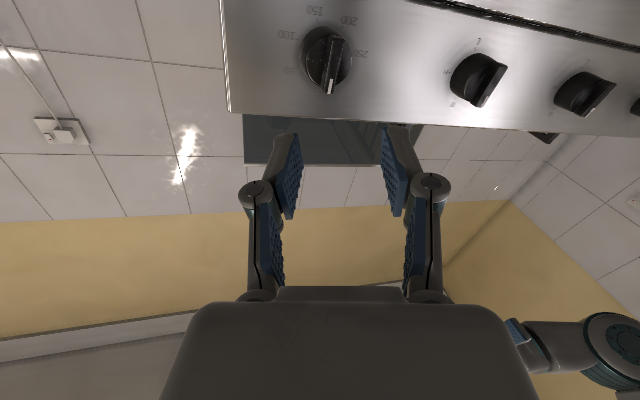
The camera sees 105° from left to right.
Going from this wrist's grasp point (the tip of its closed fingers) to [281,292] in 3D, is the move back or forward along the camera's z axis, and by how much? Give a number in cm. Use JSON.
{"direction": "back", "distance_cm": 7.0}

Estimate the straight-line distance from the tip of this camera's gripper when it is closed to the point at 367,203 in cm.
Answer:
126.4

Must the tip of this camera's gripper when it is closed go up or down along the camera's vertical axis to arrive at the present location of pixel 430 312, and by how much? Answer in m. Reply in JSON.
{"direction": "down", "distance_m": 0.044}

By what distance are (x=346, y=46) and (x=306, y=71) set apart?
3.3 cm

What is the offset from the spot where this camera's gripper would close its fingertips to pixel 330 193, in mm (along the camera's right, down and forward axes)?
(42, -12, 1113)

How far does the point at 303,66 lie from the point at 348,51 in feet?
0.112

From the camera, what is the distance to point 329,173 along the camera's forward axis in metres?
1.152

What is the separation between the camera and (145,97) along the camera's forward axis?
0.761m

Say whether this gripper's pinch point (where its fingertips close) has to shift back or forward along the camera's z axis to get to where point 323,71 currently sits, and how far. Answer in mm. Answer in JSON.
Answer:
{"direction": "forward", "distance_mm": 45}

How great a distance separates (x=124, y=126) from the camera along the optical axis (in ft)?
2.642

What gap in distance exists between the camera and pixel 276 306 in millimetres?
57

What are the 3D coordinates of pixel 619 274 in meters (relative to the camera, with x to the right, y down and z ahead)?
(1.450, 0.361, 1.198)

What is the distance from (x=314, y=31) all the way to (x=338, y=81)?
37 mm

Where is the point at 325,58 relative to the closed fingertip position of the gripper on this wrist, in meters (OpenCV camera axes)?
(-0.007, -0.079, 0.040)

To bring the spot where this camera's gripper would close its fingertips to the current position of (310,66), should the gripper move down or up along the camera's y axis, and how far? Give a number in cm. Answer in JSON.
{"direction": "up", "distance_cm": 7.6}

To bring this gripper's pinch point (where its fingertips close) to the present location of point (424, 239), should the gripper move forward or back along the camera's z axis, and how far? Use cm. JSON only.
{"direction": "back", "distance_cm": 5.4}

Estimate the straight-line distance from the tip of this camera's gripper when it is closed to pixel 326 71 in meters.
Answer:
0.081

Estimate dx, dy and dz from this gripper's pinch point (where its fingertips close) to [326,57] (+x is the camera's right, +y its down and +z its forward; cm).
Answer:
(-0.7, -7.9, 3.8)

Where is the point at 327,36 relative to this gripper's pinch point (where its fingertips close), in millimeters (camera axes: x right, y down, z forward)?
(-6, -91, 34)

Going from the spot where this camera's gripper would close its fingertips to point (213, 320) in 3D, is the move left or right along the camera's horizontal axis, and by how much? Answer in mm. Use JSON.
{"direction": "left", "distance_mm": 35}
